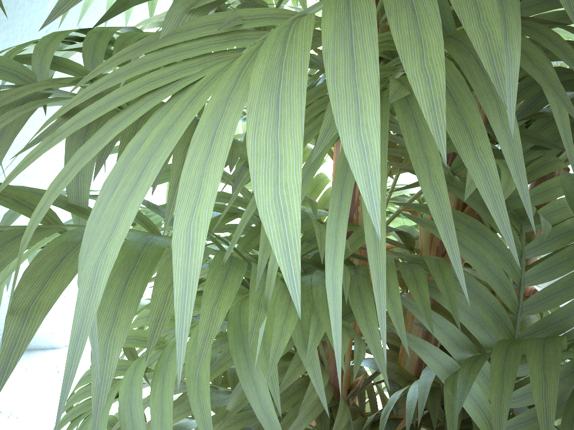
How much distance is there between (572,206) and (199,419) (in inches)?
10.2

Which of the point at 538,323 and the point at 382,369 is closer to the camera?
the point at 382,369

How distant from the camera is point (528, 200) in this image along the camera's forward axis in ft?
0.63

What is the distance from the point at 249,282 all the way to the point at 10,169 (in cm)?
122

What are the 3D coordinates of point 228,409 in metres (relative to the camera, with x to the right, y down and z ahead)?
(-0.04, 0.15, 0.38)

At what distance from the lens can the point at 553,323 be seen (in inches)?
12.4

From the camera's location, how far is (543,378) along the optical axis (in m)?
0.22

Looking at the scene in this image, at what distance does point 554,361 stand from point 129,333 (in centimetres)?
22

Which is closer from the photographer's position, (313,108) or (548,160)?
(313,108)

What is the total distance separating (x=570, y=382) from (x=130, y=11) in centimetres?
58

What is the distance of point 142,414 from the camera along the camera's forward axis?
0.75ft

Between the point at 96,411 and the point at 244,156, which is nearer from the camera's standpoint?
the point at 96,411

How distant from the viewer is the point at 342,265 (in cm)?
20

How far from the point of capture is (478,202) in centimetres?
32

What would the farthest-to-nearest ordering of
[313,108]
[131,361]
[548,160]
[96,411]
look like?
[548,160]
[131,361]
[313,108]
[96,411]

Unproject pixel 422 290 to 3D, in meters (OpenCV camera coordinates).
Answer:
(0.08, 0.04, 0.28)

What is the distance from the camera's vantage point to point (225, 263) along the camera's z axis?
24cm

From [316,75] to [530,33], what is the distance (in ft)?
0.34

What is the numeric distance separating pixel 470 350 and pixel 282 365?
0.15m

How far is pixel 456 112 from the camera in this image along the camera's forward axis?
7.6 inches

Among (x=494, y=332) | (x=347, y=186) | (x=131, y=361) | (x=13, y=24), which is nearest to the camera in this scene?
(x=347, y=186)

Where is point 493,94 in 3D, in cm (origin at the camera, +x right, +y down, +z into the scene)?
(8, -5, 20)

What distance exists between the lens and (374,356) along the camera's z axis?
0.85 feet
